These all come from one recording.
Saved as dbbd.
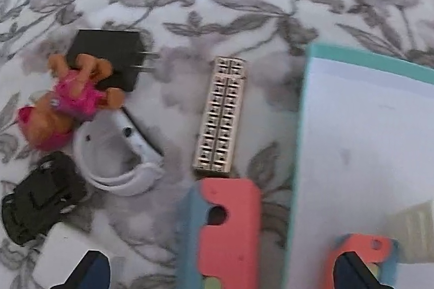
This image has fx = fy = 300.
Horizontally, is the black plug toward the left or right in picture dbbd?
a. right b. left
b

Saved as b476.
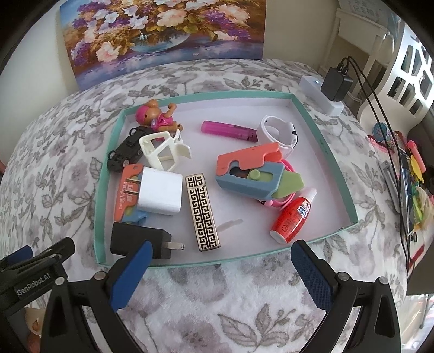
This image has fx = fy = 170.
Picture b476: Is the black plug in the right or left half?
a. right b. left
a

